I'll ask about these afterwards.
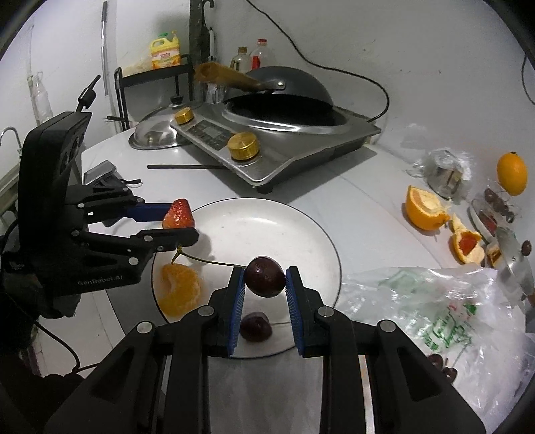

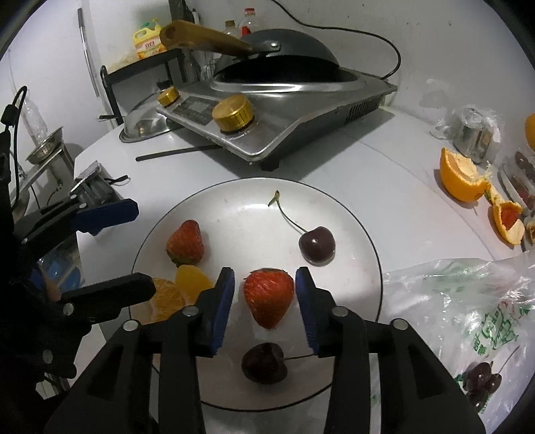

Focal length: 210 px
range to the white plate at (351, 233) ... 14.8 centimetres
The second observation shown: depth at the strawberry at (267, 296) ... 11.2 centimetres
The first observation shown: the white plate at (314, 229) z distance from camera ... 22.5 centimetres
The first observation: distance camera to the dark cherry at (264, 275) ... 11.4 centimetres
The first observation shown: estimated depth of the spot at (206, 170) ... 36.4 centimetres
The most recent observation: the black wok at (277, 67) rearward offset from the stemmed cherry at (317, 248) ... 14.8 centimetres
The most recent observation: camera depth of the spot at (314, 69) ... 28.0 centimetres
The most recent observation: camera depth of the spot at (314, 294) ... 9.1 centimetres
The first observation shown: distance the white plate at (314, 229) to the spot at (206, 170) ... 23.7 centimetres
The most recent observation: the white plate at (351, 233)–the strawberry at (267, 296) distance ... 8.1 centimetres
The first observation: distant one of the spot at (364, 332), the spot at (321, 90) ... The spot at (321, 90)
